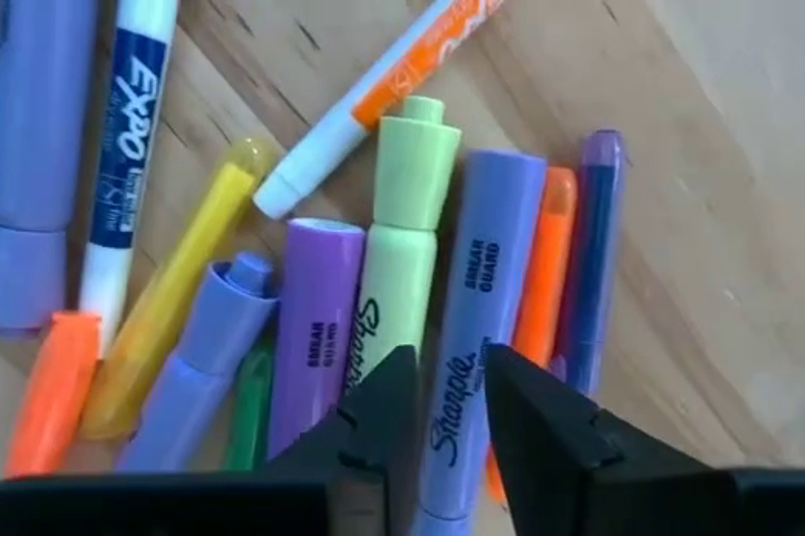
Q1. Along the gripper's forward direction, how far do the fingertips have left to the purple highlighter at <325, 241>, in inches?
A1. Looks like 0.4 inches.

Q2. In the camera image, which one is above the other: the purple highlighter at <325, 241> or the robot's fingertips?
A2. The purple highlighter at <325, 241> appears above the robot's fingertips in the camera image.

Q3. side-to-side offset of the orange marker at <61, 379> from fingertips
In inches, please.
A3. About 3.6 inches left.

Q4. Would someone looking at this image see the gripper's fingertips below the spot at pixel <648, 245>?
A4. Yes.

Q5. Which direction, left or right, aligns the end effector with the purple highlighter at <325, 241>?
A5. Left, no doubt.

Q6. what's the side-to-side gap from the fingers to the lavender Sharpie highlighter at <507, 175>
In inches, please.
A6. About 0.4 inches right, I think.

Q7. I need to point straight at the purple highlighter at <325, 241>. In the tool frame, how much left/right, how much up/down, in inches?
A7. You'd move 1.1 inches left and 1.0 inches up.

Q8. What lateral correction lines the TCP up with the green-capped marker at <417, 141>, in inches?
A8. 0.3 inches left, roughly.

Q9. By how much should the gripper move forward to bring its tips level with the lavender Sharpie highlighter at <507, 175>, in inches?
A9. Roughly 0.6 inches ahead of the tips.

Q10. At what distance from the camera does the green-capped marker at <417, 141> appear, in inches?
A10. Looks like 4.2 inches.

